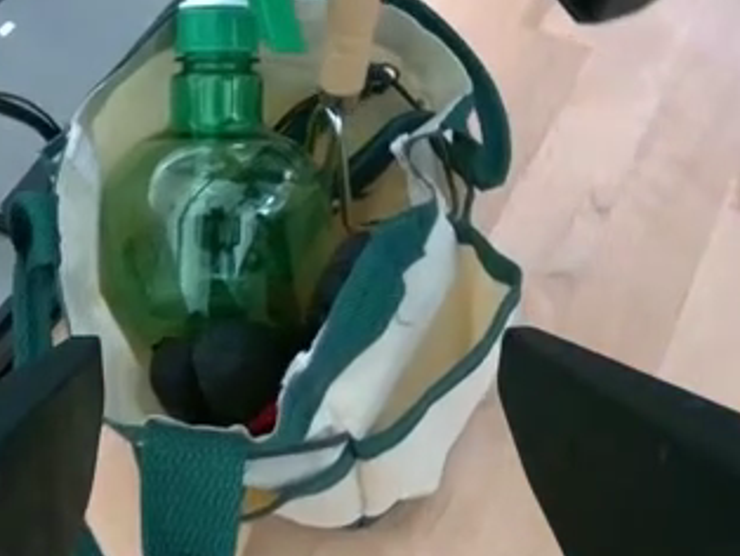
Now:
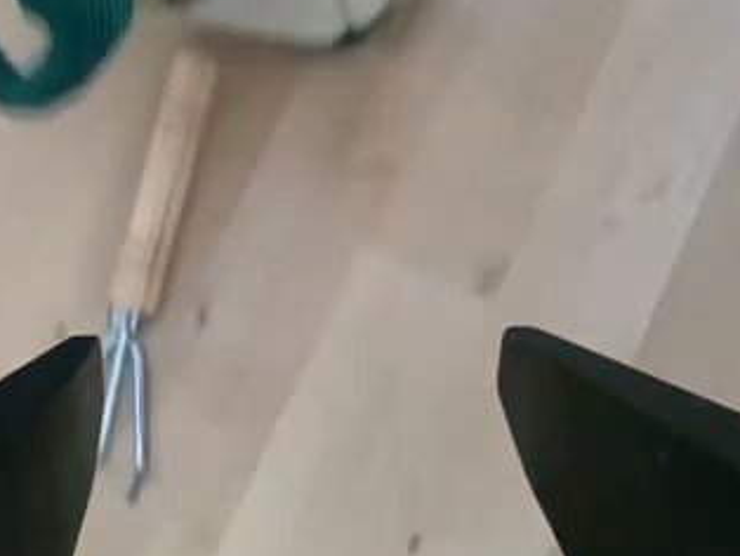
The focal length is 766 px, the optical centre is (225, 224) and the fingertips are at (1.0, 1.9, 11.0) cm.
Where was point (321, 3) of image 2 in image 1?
[348, 510]
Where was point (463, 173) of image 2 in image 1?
out of view
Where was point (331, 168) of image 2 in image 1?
out of view
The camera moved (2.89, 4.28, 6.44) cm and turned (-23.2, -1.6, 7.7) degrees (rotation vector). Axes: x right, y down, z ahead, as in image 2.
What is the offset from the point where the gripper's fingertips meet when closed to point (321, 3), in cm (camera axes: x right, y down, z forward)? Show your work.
Match in image 1: (348, 510)
Lens distortion: small
Without the rotation = (348, 510) rotated by (23.2, 1.6, -7.7) degrees = (377, 170)
Disparity in y = 170 - 3 = 167 px
Pixels from centre = 170 - 224 = -54 px
Depth = (focal length × move down - pixels from centre × move ahead) / disparity = (766 × 4.28 - (-54) × 6.44) / 167 = (3278.48 - (-347.76)) / 167 = 3626.24 / 167 = 21.7 cm
Right of the camera = (x - centre x) × depth / focal length = (321 - 225) × 21.7 / 766 = 2.7 cm
Down from the camera = (y - centre y) × depth / focal length = (3 - 224) × 21.7 / 766 = -6.3 cm
Offset = (right, down, depth) - fingertips = (2.7, -6.3, 21.7) - (1.0, 1.9, 11.0) = (1.7, -8.2, 10.7) cm
Between the fingers? no
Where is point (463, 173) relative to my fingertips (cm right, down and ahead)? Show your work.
Match in image 1: out of view, so can't triangulate
Depth ≈ 25.7 cm
Right of the camera = (x - centre x) × depth / focal length = (463 - 225) × 25.7 / 766 = 8.0 cm
Down from the camera = (y - centre y) × depth / focal length = (173 - 224) × 25.7 / 766 = -1.7 cm
Offset = (right, down, depth) - fingertips = (8.0, -1.7, 25.7) - (1.0, 1.9, 11.0) = (7.0, -3.6, 14.7) cm
Between the fingers? no
